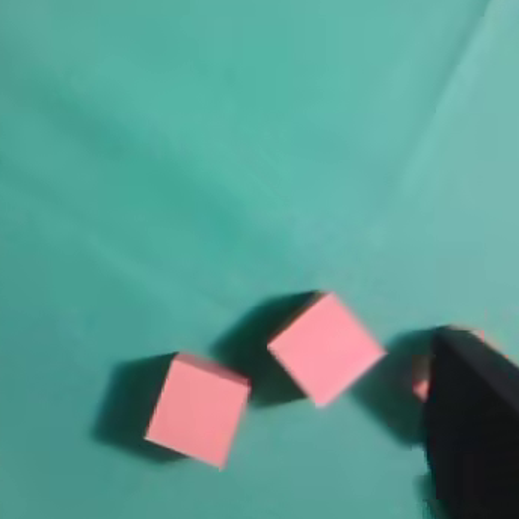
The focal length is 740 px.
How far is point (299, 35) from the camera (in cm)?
34.2
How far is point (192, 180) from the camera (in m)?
0.332
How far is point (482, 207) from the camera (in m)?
0.322
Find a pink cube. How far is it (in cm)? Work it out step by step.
Location: (202, 400)
Edges: (161, 395), (237, 423)
Size in the image = √((237 - 161)² + (423 - 395)²) = 81 px
Real size ≈ 3.1 cm
Distance = focal length × real size / size in the image = 740 × 3.1 / 81 = 28.3 cm
